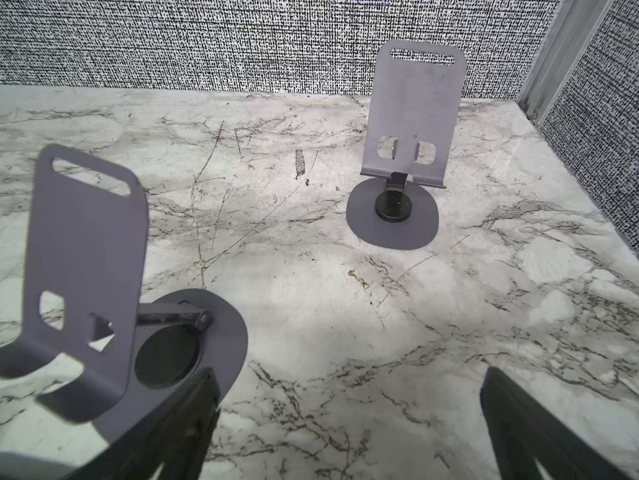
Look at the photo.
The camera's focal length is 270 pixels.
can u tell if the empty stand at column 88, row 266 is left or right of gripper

left

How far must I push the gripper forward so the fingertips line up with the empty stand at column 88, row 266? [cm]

Around 2.2 centimeters forward.

